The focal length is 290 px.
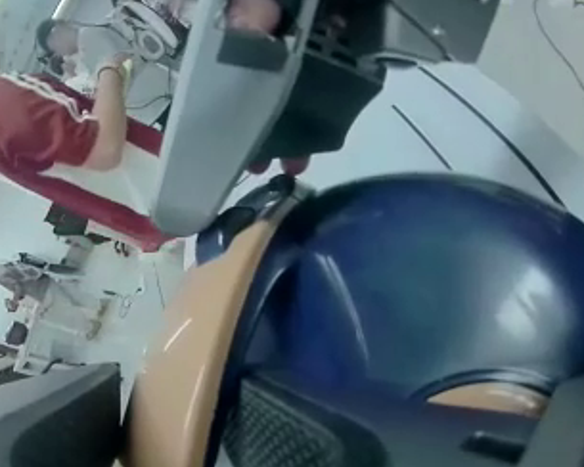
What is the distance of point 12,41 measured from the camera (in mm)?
2409

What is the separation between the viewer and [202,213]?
4.03 inches

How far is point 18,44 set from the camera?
8.676ft

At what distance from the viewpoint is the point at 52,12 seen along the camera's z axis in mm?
2845

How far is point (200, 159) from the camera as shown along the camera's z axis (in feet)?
0.300

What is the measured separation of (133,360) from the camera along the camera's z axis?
2032 millimetres

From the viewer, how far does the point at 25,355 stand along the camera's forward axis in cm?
203.2

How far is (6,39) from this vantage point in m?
2.218
